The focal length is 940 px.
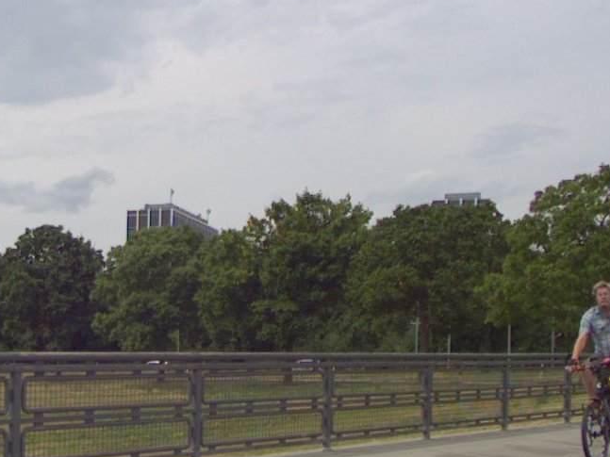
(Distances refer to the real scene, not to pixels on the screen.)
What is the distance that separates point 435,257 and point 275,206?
12477 mm

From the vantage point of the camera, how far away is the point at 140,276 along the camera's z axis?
70721 mm

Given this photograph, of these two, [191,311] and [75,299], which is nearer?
[191,311]

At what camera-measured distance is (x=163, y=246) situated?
238ft

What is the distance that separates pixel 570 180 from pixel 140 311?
3281 centimetres

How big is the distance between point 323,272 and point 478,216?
9.95m

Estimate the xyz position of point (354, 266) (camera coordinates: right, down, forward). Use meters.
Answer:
(3.00, 2.43, 63.62)

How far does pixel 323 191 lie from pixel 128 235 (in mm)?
18177

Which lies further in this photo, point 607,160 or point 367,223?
point 367,223

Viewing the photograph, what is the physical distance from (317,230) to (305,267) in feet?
17.6

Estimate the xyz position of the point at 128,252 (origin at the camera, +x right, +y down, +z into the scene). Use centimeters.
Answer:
(-1346, 164, 7222)

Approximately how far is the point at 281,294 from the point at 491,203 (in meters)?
13.8

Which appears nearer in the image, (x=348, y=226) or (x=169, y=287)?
(x=348, y=226)

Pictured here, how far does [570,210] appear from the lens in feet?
162

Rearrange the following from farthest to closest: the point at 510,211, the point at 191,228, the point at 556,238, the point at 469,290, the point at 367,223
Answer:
the point at 191,228 → the point at 367,223 → the point at 469,290 → the point at 510,211 → the point at 556,238

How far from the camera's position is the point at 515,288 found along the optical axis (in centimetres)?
5044

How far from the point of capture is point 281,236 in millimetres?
65461

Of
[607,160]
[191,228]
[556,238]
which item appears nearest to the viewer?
[556,238]

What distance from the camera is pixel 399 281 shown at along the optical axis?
5670 centimetres

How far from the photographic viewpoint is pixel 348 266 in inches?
2501

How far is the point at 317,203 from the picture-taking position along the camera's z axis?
6622 cm

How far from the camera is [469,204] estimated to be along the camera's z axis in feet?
194

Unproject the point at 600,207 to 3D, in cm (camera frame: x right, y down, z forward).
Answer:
(1314, -72, 4846)
